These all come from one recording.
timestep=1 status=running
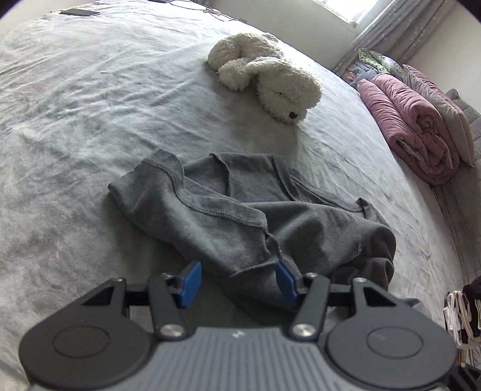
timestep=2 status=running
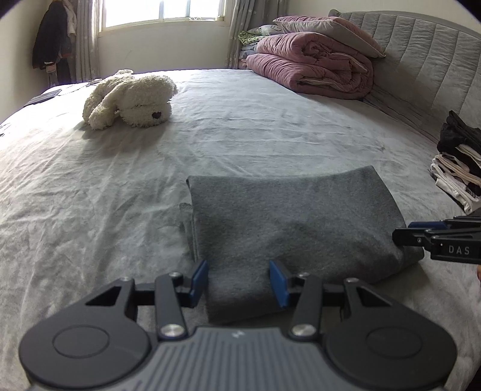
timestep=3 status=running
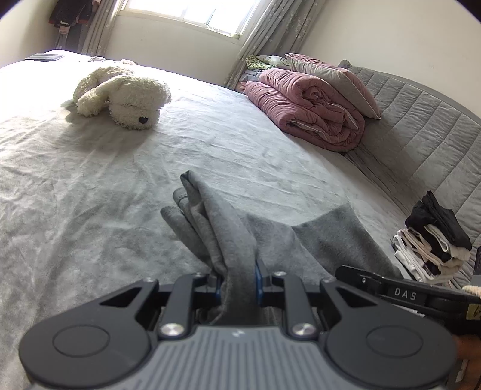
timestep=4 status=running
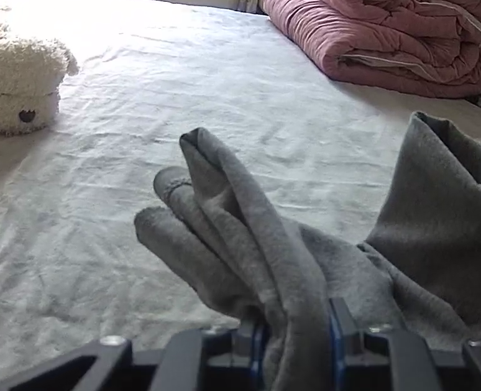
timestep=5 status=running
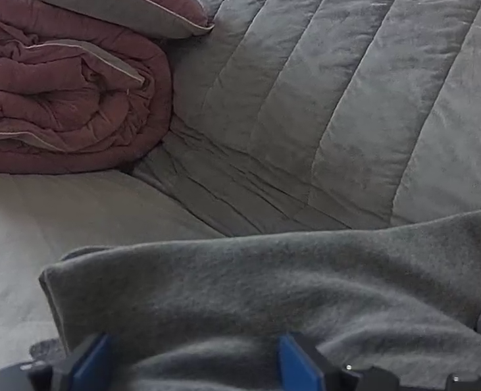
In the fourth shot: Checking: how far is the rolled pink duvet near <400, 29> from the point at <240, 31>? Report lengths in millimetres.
Just about 467 millimeters.

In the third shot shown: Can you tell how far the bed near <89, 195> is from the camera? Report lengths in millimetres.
The camera is 233 millimeters from the bed near <89, 195>.

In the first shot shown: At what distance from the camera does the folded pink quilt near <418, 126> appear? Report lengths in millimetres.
Around 727 millimeters.

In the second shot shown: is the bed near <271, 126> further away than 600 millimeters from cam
No.

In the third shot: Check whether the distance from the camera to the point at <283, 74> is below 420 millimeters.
No.

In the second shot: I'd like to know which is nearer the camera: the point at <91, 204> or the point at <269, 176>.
The closer one is the point at <91, 204>.

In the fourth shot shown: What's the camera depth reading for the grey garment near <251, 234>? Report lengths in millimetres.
Roughly 149 millimeters.

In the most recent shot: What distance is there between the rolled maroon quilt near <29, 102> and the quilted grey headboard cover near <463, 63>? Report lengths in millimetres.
The distance is about 697 millimeters.

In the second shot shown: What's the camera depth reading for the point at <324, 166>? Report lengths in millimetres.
Approximately 364 millimeters.

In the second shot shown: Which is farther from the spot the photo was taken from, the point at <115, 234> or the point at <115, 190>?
That would be the point at <115, 190>.

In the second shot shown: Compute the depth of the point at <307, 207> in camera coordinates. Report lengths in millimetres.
The camera is 219 millimeters from the point at <307, 207>.

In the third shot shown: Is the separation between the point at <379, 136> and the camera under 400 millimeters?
No.

